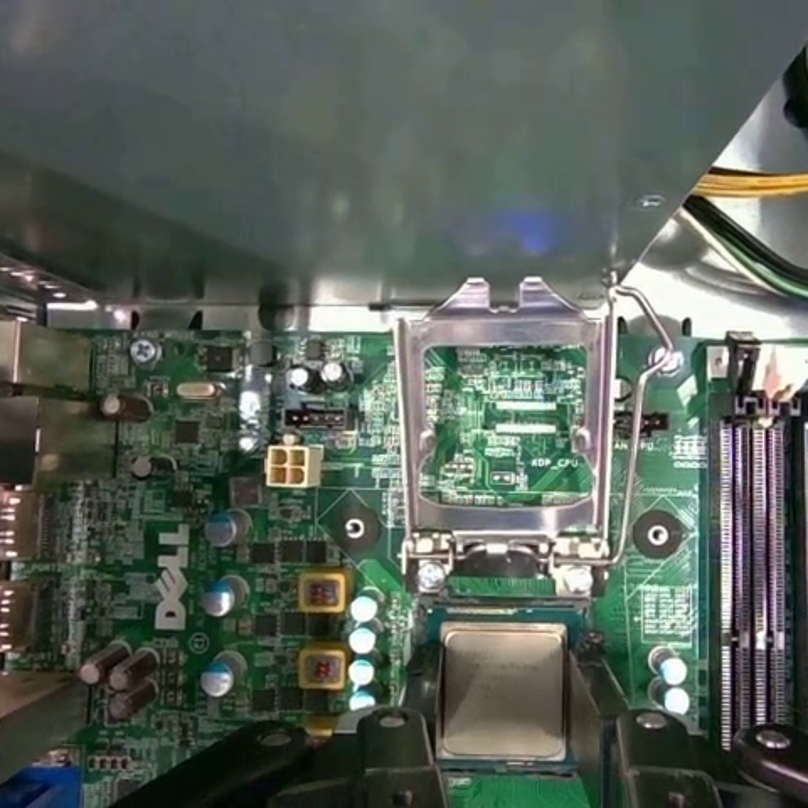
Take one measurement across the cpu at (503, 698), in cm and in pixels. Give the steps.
Physical size ≈ 3.2 cm
Endpoints: (502, 761), (505, 623)
Size in the image = √((505 - 502)² + (761 - 623)²) = 138 px
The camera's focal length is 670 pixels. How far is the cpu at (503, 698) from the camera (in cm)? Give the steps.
Depth = focal length · physical size / size in the image = 670 · 3.2 / 138 = 15.5 cm
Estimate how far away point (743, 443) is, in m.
0.16
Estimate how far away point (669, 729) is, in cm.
10.2
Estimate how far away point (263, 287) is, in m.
0.16
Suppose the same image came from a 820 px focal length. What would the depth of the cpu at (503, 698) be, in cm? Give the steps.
Depth = focal length · physical size / size in the image = 820 · 3.2 / 138 = 19.0 cm
